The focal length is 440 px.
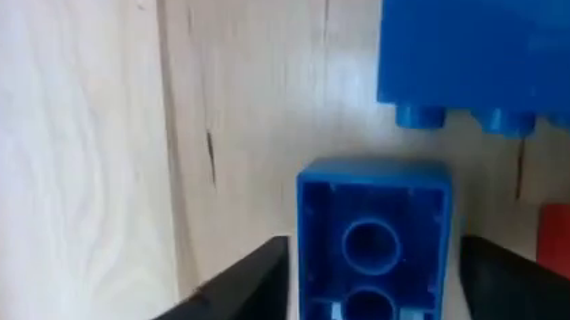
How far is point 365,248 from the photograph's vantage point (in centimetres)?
9.6

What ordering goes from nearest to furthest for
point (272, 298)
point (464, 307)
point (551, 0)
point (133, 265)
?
point (551, 0) → point (272, 298) → point (464, 307) → point (133, 265)

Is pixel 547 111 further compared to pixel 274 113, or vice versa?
pixel 274 113

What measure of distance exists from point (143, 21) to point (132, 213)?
0.051m

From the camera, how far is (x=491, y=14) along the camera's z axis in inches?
2.40

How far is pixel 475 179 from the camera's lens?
9.7 cm

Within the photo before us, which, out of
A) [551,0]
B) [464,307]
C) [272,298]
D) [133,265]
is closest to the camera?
[551,0]

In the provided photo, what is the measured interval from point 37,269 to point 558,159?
147 millimetres

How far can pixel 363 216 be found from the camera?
9.3cm

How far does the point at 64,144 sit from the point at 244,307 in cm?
8.2

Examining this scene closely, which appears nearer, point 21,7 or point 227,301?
point 227,301

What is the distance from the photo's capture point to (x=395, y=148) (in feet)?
0.331

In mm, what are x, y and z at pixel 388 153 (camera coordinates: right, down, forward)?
(25, -1, 102)

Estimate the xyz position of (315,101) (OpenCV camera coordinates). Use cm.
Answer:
(0.7, -1.4, 10.4)

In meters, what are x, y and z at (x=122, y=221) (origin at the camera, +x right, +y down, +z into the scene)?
(-0.045, 0.017, 0.127)

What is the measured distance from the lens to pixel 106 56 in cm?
11.6

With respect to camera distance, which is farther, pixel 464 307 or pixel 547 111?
pixel 464 307

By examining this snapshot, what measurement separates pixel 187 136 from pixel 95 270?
0.173 feet

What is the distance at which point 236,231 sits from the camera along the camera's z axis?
0.118m

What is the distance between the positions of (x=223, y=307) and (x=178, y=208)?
5.6 centimetres

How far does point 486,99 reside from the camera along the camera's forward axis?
0.064m

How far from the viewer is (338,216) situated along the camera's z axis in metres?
0.096

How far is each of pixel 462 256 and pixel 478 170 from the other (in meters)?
0.021
